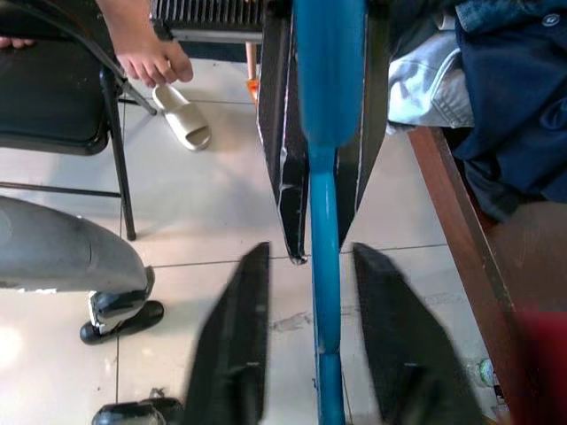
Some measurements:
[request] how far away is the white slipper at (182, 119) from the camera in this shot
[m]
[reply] approx. 1.054 meters
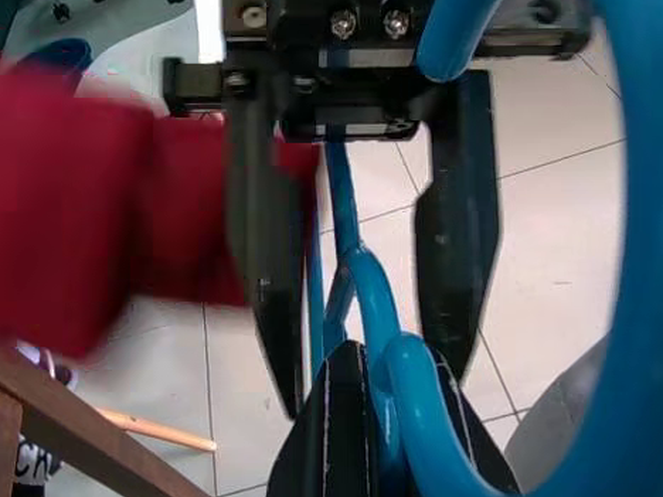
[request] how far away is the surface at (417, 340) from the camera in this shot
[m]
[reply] approx. 0.076 meters
